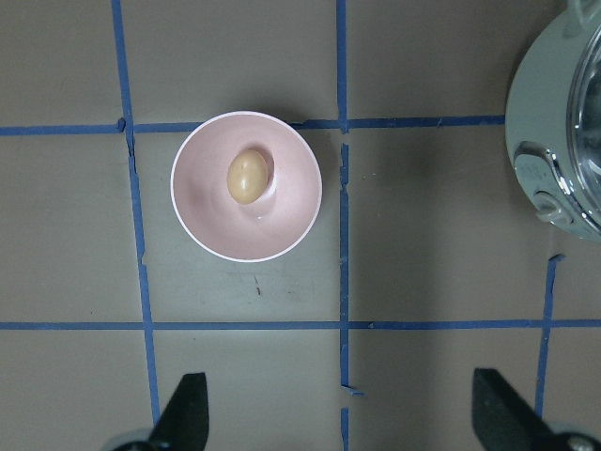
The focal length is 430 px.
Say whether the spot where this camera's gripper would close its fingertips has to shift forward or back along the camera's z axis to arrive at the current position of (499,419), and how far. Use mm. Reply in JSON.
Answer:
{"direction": "back", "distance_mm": 35}

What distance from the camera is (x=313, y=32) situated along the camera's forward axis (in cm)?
41.9

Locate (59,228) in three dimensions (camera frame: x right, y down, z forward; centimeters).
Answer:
(-26.6, 0.5, 47.1)

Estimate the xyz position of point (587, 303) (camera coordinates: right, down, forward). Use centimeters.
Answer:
(31.1, 8.6, 47.6)

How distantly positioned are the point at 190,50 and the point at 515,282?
416 mm

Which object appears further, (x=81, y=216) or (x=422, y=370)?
(x=422, y=370)

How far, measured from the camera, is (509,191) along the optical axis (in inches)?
17.71

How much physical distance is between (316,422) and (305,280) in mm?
181

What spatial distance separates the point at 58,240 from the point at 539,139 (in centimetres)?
49.2

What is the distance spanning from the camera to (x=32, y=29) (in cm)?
42.4

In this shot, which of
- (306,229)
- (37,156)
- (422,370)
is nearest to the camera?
(306,229)

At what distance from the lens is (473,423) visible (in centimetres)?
14.5

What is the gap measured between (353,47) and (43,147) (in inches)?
13.10

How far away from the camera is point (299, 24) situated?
16.43 inches

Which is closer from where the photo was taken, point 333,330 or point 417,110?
point 417,110

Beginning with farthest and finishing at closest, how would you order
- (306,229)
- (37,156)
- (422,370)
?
(422,370), (37,156), (306,229)

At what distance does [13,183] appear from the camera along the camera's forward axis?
46.1cm

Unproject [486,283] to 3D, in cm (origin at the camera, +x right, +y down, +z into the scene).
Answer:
(19.9, 6.4, 47.4)

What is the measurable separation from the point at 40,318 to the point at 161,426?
0.469 metres

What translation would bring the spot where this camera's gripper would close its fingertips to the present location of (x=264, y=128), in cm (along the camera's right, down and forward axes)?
(-5.1, -15.2, 26.2)

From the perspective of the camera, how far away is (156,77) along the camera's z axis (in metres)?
0.432

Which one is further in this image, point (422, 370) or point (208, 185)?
point (422, 370)

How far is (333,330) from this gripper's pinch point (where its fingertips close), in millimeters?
338

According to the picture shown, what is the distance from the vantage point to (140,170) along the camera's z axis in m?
0.455

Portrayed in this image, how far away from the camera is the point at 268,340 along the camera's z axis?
1.630ft

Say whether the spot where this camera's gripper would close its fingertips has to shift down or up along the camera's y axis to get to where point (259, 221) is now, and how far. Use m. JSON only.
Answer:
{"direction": "up", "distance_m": 0.062}

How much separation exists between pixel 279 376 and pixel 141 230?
0.228 meters
